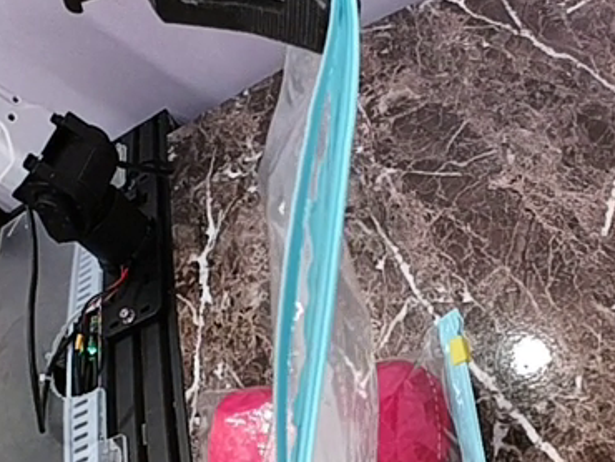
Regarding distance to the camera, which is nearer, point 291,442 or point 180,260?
point 291,442

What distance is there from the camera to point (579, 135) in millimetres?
395

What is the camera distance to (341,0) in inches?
4.56

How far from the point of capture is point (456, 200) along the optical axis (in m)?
0.410

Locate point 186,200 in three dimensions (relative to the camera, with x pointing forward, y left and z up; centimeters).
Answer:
(55.4, 11.9, 3.1)

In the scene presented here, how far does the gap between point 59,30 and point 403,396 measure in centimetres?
54.9

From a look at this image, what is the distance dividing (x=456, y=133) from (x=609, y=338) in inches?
8.39

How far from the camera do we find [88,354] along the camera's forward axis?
484 millimetres

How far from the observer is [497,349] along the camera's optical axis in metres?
0.329

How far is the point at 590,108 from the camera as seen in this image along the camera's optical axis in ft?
1.326

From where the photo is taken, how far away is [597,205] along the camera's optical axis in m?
0.355

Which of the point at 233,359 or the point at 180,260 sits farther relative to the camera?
the point at 180,260

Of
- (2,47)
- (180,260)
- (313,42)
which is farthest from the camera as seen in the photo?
(2,47)

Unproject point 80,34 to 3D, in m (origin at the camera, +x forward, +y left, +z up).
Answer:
(0.589, 0.255, 0.228)

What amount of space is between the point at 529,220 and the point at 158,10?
294mm

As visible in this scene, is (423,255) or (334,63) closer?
(334,63)

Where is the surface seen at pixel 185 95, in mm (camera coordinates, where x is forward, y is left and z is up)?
(678, 149, 168)

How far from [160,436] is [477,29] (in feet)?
1.521

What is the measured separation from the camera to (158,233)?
20.95 inches

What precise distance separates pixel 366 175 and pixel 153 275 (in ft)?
0.677

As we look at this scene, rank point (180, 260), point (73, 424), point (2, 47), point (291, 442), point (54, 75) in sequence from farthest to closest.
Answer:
point (54, 75) → point (2, 47) → point (180, 260) → point (73, 424) → point (291, 442)

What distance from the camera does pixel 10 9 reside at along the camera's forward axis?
1.790 ft

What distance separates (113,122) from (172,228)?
0.764 ft
